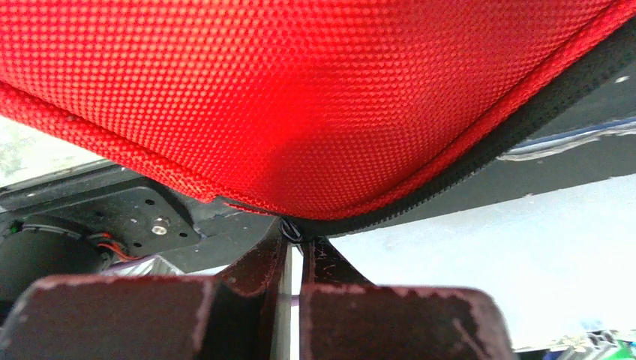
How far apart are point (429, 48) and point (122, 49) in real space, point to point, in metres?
The Euclidean distance from point (429, 48) to point (122, 49) measures 0.082 m.

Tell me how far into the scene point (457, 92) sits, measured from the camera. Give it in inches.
The camera is separated from point (457, 92) by 3.8 in.

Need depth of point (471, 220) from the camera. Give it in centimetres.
In camera coordinates, point (471, 220) has a depth of 25.9 cm.

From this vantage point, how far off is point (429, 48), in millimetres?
Seen from the camera, point (429, 48) lies at a depth of 87 mm.

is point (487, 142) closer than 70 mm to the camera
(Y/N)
N

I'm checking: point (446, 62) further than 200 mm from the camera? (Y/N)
N

